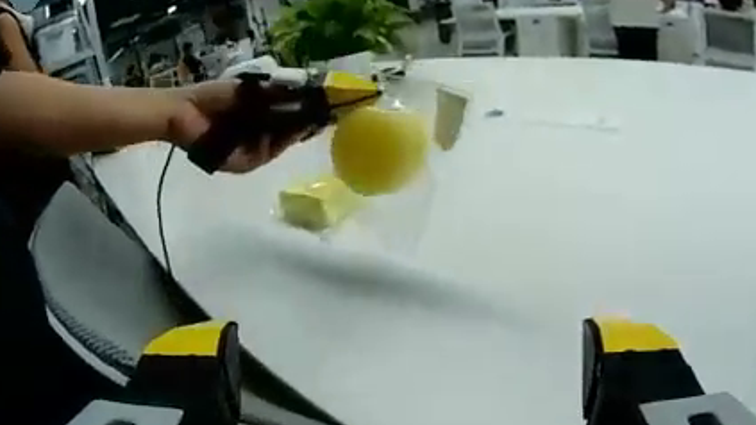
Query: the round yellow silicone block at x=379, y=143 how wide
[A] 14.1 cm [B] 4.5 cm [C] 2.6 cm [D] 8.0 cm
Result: D
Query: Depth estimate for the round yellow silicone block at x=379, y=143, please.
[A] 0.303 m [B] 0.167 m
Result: A
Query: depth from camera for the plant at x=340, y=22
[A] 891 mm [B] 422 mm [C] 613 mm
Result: A
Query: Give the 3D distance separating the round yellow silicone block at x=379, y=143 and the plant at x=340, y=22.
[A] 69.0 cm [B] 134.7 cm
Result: A
